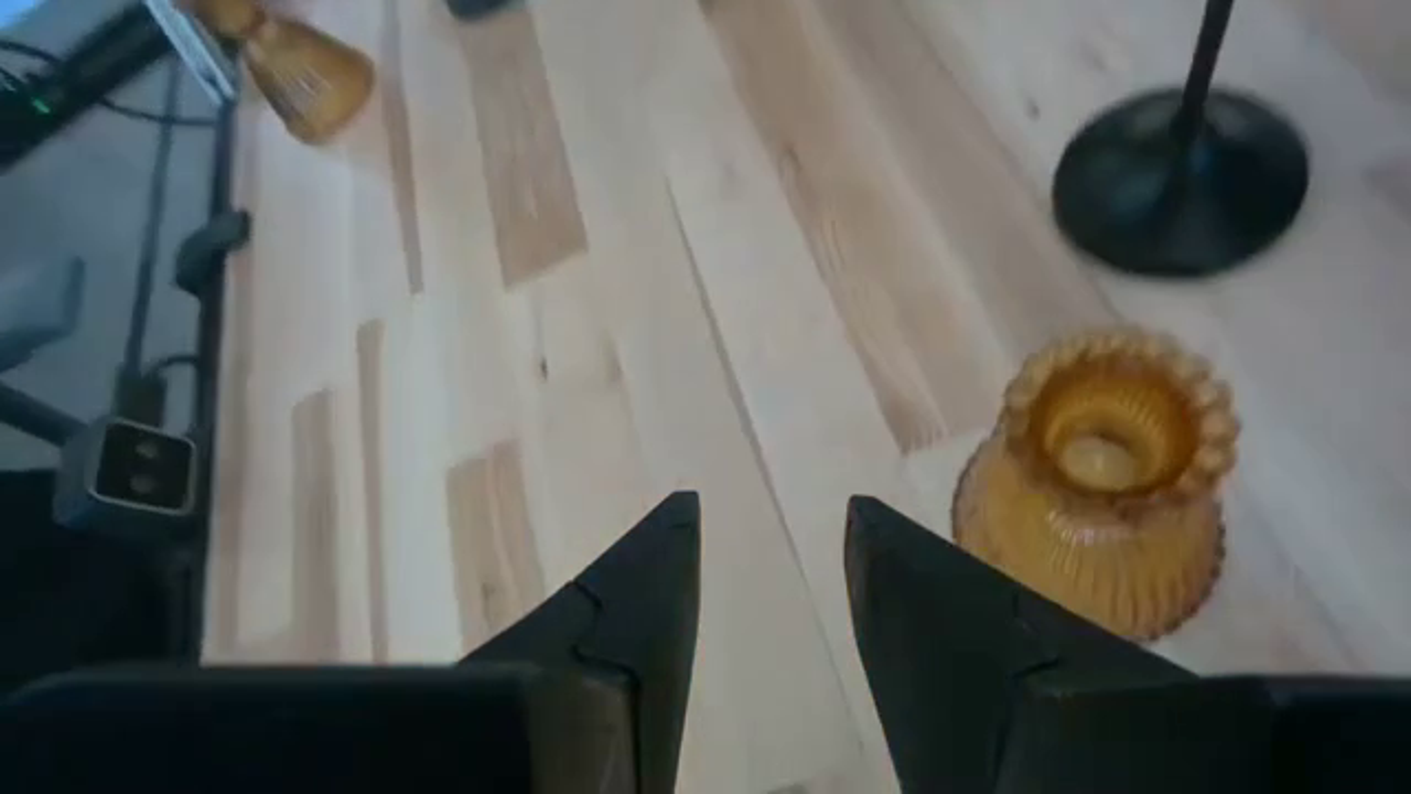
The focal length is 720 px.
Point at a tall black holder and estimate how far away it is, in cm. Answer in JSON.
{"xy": [1182, 168], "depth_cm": 20.9}
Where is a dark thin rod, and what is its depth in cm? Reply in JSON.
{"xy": [1187, 122], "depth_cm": 20.2}
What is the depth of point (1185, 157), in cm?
20.9
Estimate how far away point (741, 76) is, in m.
0.321
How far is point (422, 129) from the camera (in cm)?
40.2
